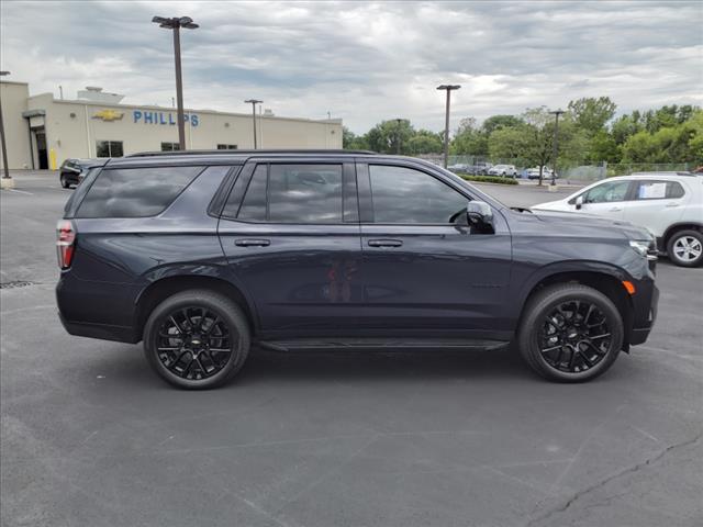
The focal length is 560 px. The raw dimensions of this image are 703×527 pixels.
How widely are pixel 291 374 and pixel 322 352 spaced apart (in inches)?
18.2

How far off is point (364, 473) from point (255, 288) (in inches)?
69.3

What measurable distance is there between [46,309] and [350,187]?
469 cm

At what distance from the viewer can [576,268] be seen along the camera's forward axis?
175 inches

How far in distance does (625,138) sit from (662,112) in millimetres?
10854

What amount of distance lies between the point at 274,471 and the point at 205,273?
1.73 m

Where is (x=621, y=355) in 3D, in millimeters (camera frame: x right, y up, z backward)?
(2538, -863, -5258)

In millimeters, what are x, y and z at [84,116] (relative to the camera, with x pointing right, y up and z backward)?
(-22638, 12411, -47281)

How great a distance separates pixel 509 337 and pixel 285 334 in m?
1.82

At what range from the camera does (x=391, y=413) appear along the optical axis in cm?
401

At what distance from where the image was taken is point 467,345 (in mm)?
4488

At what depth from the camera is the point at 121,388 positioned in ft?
15.0

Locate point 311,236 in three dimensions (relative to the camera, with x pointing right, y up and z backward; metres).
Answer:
(-0.31, 0.21, -4.37)

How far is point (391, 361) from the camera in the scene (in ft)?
16.8

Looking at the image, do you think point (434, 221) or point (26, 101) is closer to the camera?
point (434, 221)

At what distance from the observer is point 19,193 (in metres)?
26.1

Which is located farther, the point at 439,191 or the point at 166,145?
the point at 166,145

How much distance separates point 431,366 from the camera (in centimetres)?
498

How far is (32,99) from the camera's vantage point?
47062 millimetres

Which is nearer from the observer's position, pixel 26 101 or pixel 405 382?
pixel 405 382

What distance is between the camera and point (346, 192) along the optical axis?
448cm
